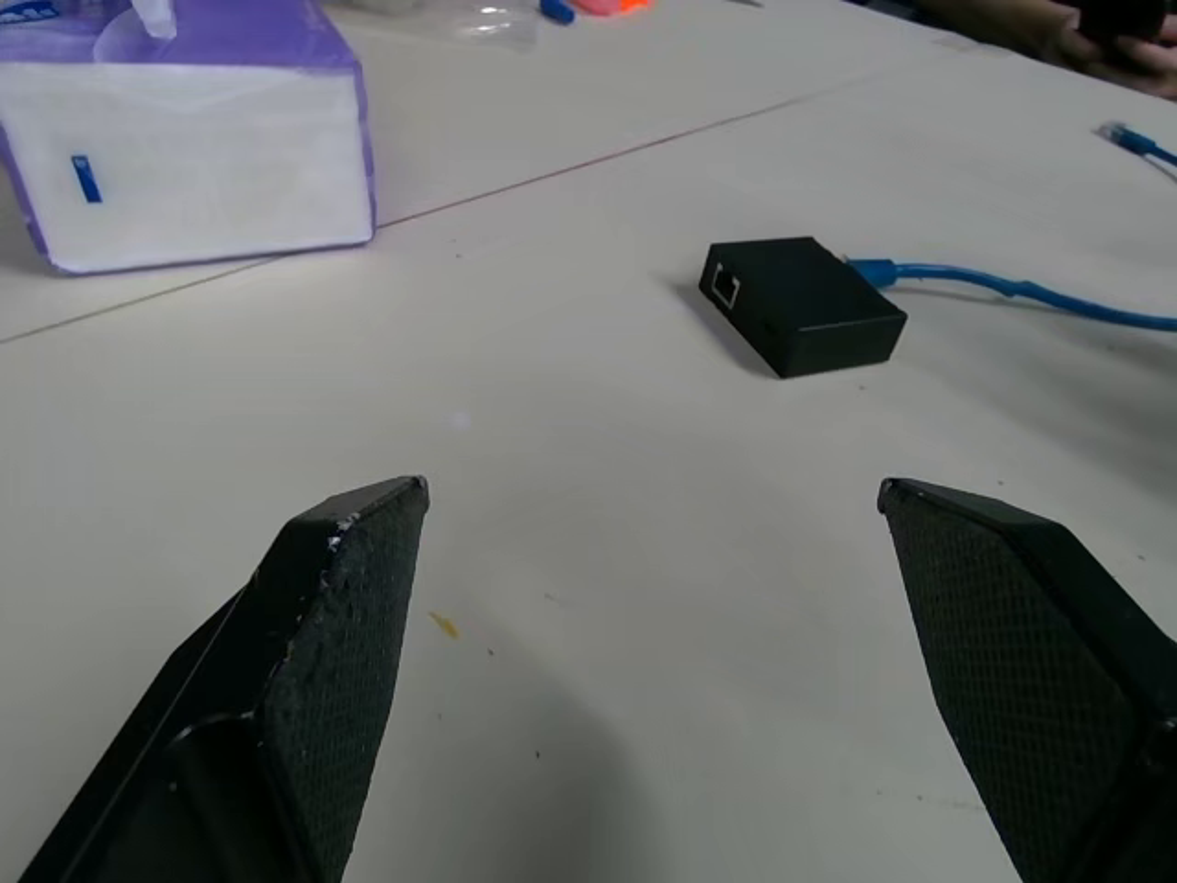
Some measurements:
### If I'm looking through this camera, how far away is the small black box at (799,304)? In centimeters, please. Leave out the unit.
23.0

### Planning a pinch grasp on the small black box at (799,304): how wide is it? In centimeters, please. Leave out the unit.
6.3

